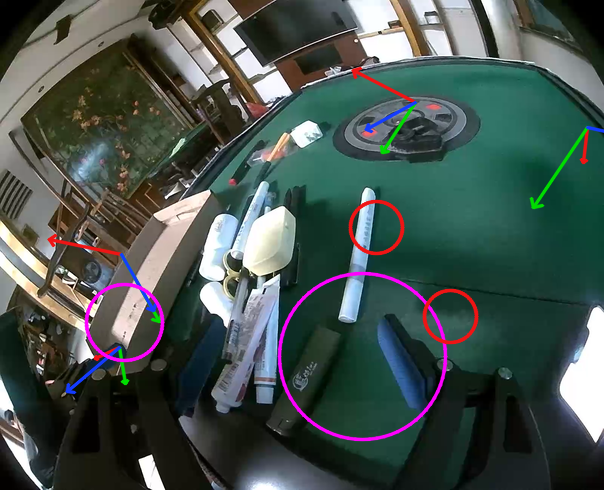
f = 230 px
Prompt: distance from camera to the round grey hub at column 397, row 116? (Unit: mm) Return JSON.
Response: {"result_mm": 291}

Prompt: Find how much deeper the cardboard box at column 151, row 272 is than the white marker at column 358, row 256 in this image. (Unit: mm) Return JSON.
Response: {"result_mm": 164}

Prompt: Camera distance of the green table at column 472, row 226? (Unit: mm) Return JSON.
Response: {"result_mm": 147}

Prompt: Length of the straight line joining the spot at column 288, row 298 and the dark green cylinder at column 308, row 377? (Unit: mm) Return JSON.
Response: {"result_mm": 74}

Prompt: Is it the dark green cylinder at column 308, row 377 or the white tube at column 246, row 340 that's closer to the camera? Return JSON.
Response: {"result": "dark green cylinder"}

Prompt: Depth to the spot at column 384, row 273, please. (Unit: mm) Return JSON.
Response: {"result_mm": 166}

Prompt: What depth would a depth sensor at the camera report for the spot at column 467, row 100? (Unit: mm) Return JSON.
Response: {"result_mm": 244}

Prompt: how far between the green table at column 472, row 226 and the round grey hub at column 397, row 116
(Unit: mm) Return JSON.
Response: {"result_mm": 239}

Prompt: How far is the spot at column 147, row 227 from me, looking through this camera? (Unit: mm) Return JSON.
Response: {"result_mm": 405}

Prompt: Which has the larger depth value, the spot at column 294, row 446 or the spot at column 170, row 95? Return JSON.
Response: {"result": "spot at column 170, row 95"}

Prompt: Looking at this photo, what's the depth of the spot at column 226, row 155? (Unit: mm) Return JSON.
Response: {"result_mm": 550}

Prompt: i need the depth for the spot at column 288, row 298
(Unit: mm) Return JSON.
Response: {"result_mm": 193}

